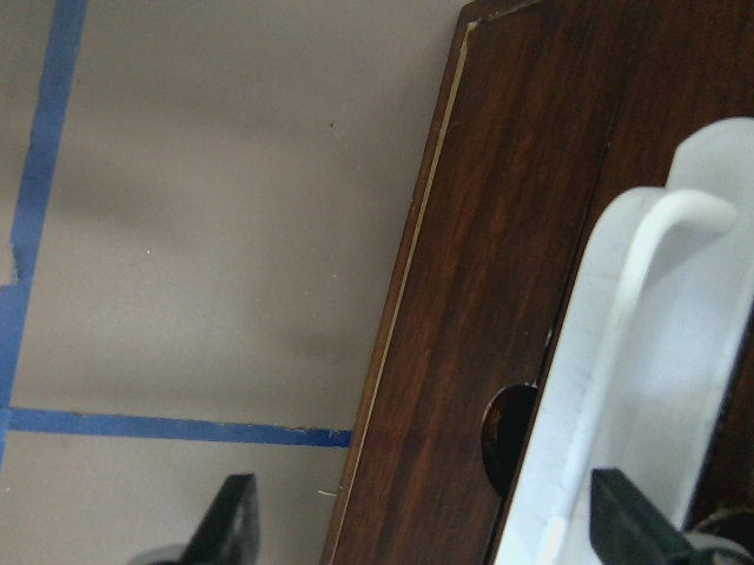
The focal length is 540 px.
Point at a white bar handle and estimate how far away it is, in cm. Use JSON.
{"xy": [648, 352], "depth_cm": 12.8}
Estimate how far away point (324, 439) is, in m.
0.28
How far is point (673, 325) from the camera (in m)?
0.12
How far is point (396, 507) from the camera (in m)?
0.24
